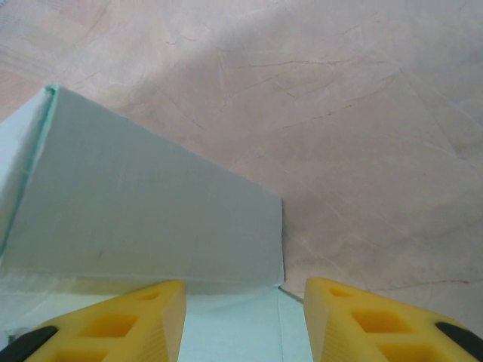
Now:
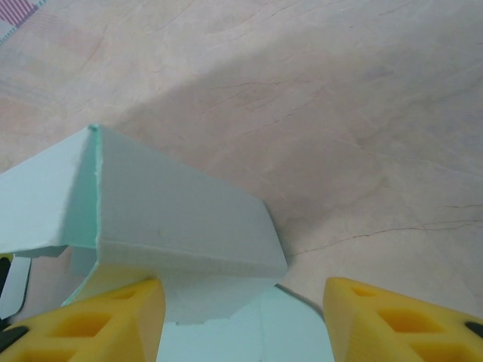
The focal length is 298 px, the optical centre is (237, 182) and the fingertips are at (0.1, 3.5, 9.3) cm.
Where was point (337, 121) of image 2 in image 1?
[423, 119]
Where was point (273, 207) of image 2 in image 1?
[321, 227]
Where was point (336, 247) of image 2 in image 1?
[414, 292]
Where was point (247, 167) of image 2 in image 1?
[287, 171]
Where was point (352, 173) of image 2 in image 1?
[443, 192]
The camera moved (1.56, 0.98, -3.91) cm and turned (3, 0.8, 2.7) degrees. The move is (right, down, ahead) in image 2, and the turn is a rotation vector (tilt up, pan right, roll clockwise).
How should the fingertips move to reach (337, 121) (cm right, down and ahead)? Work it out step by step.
Same point in image 1: (423, 119)
Lens distortion: small
Without the rotation = (423, 119) rotated by (-3, -0.8, -2.7) degrees = (413, 127)
Disparity in x = 413 - 337 = 76 px
Pixels from centre = 413 - 237 = 176 px
Depth = (focal length · move right - pixels from centre · move ahead) / disparity = (298 · 1.56 - 176 · (-3.91)) / 76 = (464.88 - (-688.16)) / 76 = 1153.04 / 76 = 15.2 cm
Right of the camera = (x - centre x) · depth / focal length = (337 - 237) · 15.2 / 298 = 5.1 cm
Down from the camera = (y - centre y) · depth / focal length = (121 - 182) · 15.2 / 298 = -3.1 cm
From the fingertips = (right, down, depth) - fingertips = (5.1, -3.1, 15.2) - (0.1, 3.5, 9.3) = (5.0, -6.6, 5.9) cm
Between the fingers? no
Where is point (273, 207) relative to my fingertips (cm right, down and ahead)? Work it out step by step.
Same point in image 1: (321, 227)
Lens distortion: small
Without the rotation = (321, 227) rotated by (-3, -0.8, -2.7) degrees = (320, 239)
Disparity in x = 320 - 273 = 47 px
Pixels from centre = 320 - 237 = 83 px
Depth = (focal length · move right - pixels from centre · move ahead) / disparity = (298 · 1.56 - 83 · (-3.91)) / 47 = (464.88 - (-324.53)) / 47 = 789.41 / 47 = 16.8 cm
Right of the camera = (x - centre x) · depth / focal length = (273 - 237) · 16.8 / 298 = 2.0 cm
Down from the camera = (y - centre y) · depth / focal length = (207 - 182) · 16.8 / 298 = 1.4 cm
From the fingertips = (right, down, depth) - fingertips = (2.0, 1.4, 16.8) - (0.1, 3.5, 9.3) = (1.9, -2.1, 7.5) cm
Between the fingers? no
